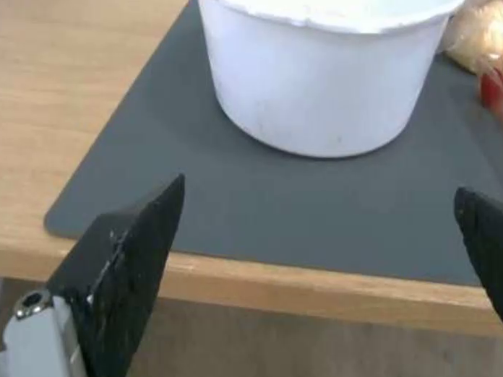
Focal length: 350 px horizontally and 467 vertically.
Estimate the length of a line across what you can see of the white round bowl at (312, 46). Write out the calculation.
Actual span: about 17.0 cm
Edges: (207, 46), (436, 46)
Span in the image = 436 - 207 = 229 px
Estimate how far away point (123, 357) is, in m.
0.088
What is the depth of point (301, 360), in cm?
100.7
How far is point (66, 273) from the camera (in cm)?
8.0
